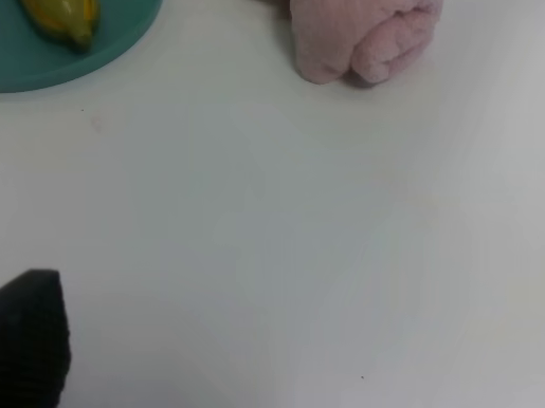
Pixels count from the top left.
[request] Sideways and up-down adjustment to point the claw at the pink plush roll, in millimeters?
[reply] Right 46 millimeters, then up 1 millimeter
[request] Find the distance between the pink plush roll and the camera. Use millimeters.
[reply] 422 millimeters
